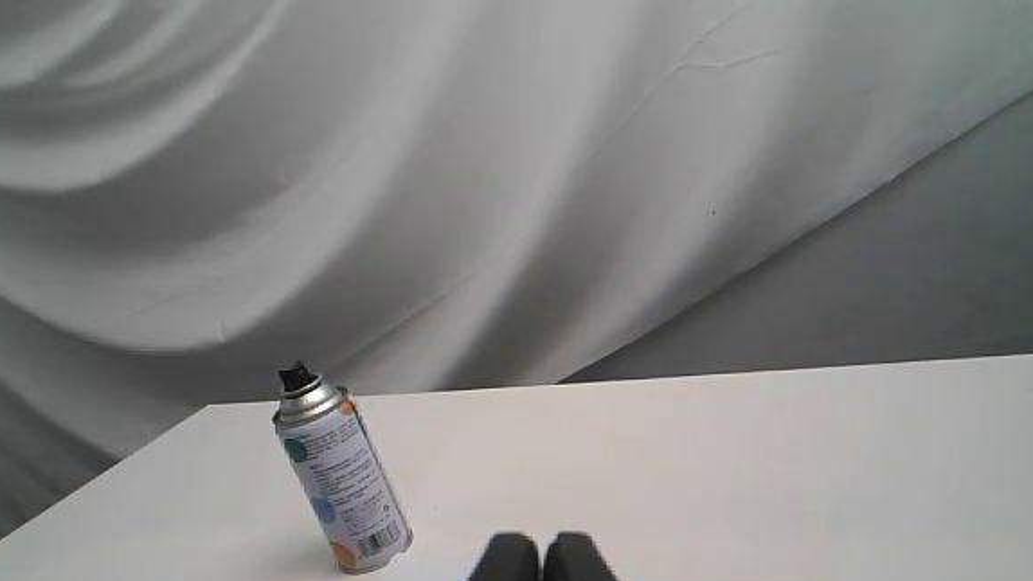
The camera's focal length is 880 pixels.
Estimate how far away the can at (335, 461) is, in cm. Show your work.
Real span ≈ 16.2 cm
Endpoints: (291, 367), (384, 564)
Span in the image = sqrt((384 - 291)^2 + (564 - 367)^2) = 218 px
Depth = focal length * real span / span in the image = 880 * 16.2 / 218 = 65.4 cm
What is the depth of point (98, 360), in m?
1.579
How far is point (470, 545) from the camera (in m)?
0.647
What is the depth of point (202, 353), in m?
1.435
